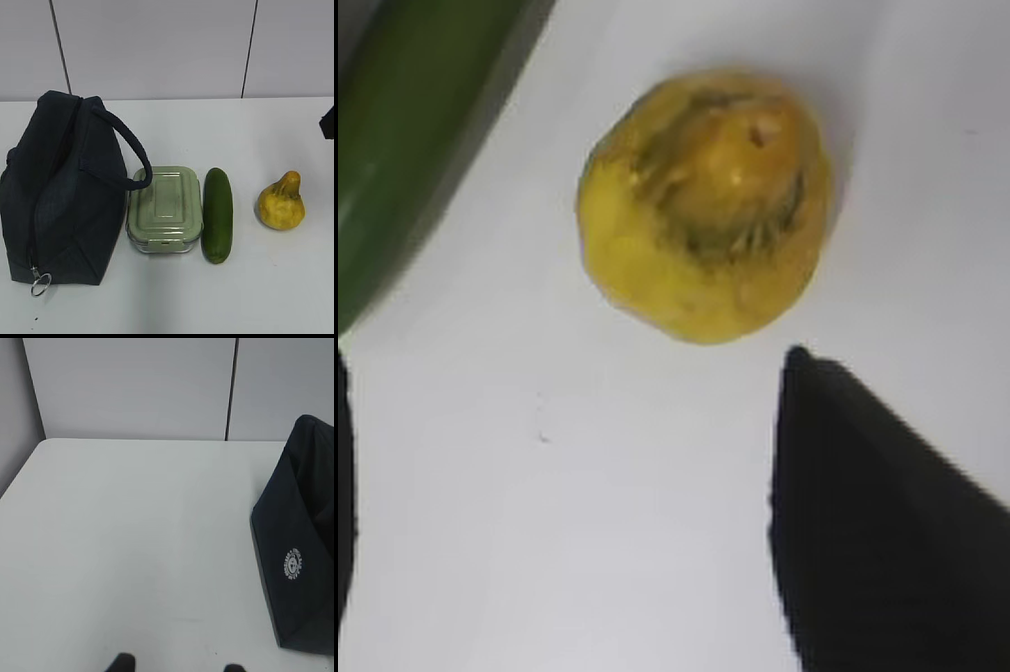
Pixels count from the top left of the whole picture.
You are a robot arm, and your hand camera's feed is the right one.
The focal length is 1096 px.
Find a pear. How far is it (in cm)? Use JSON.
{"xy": [706, 204], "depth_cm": 26.1}
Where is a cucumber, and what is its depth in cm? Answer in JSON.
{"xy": [408, 81], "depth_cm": 31.5}
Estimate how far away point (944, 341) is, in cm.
31.6
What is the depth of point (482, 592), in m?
0.336
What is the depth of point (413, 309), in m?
0.350
